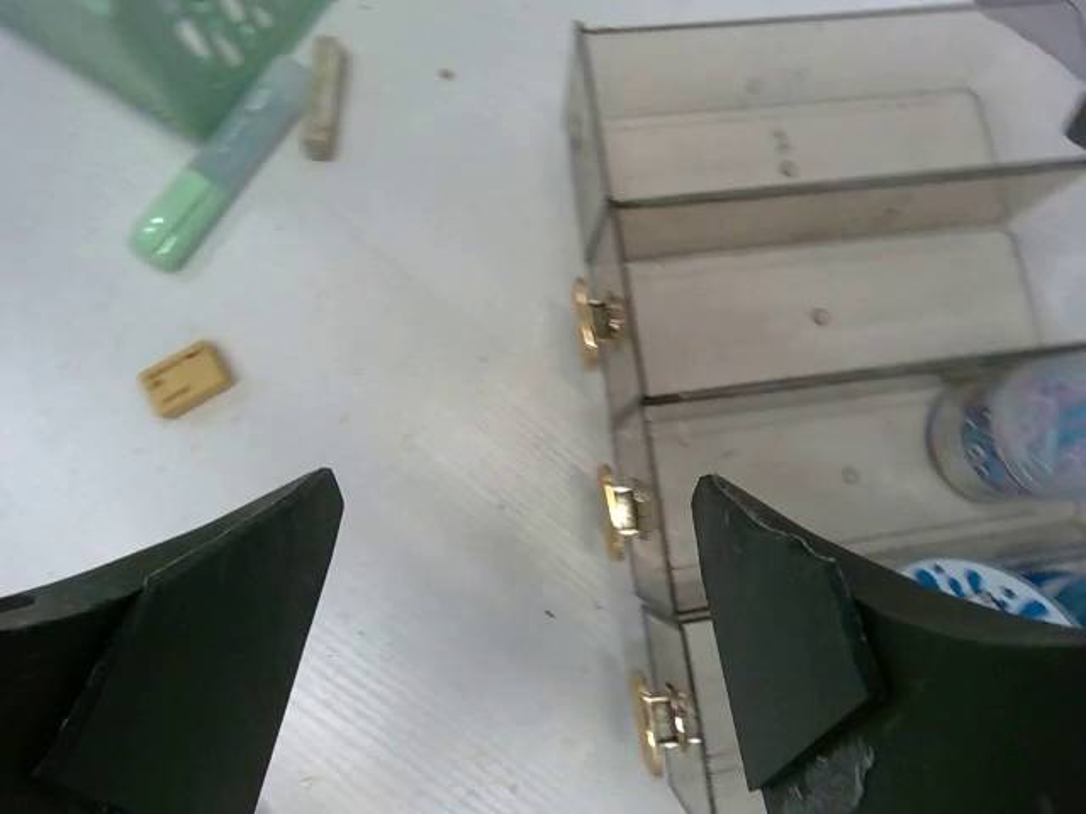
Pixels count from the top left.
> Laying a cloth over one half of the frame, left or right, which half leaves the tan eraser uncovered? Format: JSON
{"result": "right"}
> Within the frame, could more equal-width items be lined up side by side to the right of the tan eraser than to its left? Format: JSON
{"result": "yes"}
